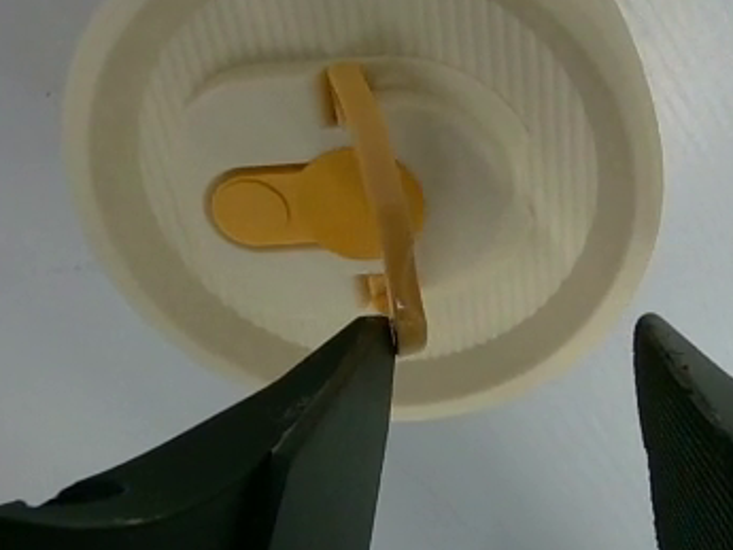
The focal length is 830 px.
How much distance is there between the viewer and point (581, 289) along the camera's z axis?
0.553ft

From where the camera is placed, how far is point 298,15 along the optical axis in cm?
14.5

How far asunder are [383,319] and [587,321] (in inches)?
1.98

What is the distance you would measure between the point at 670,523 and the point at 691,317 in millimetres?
146

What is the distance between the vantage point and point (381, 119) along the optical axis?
5.81 inches

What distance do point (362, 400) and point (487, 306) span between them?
57 mm

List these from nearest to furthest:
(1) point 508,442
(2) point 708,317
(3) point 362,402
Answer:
(3) point 362,402, (2) point 708,317, (1) point 508,442

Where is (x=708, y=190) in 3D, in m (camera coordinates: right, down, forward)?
(0.096, -0.024, 0.221)

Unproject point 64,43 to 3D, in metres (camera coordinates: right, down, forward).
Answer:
(-0.075, -0.059, 0.220)

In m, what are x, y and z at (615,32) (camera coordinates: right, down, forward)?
(0.045, -0.044, 0.145)

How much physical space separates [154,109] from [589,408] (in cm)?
17.7

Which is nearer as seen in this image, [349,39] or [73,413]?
[349,39]

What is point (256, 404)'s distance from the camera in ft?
0.347

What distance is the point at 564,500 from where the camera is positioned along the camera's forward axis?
0.297 m

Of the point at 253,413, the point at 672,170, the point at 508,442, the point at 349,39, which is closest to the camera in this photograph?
the point at 253,413

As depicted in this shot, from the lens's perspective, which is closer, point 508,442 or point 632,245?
point 632,245

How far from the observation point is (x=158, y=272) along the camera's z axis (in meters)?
0.179

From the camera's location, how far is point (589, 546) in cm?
31.1

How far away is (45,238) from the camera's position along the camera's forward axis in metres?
0.256

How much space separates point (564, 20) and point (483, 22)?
0.014m

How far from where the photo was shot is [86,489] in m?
0.079

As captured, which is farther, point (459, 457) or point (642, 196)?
point (459, 457)
